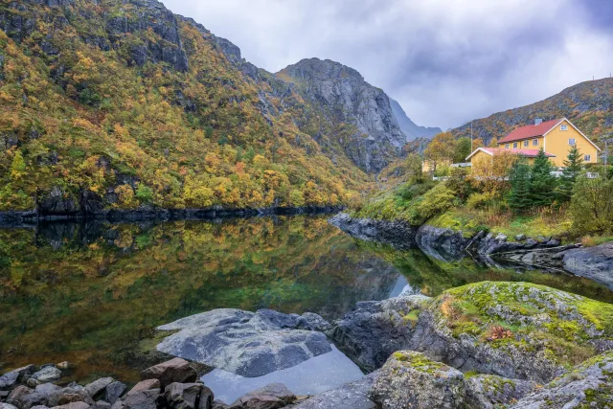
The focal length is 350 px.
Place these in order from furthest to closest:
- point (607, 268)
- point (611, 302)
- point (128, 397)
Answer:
point (607, 268) → point (611, 302) → point (128, 397)

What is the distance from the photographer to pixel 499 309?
38.0ft

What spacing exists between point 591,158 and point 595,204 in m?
38.9

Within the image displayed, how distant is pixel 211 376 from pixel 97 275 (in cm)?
2030

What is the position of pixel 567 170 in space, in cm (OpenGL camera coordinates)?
(2893, 372, -3903)

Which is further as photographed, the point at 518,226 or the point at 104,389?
the point at 518,226

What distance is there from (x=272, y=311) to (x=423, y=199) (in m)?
37.6

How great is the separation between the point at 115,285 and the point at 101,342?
1101 cm

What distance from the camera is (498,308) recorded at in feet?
38.2

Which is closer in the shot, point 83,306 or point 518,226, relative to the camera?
point 83,306

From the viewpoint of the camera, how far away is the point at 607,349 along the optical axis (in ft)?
29.6

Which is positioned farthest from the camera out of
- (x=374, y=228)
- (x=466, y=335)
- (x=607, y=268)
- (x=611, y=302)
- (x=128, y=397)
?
(x=374, y=228)

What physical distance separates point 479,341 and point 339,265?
2404 cm

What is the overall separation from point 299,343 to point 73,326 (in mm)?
11193

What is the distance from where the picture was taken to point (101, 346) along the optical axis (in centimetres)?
1455

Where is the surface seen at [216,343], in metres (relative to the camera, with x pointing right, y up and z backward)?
(-3.72, -5.77, -14.63)

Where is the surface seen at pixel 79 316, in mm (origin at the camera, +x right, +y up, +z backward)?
(-11820, -5847, -18375)

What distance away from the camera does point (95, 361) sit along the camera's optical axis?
13164 mm

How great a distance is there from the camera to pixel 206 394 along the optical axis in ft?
32.4

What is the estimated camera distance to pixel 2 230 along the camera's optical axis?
56062mm

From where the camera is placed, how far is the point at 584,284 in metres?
23.5

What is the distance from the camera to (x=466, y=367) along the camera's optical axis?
1081 cm
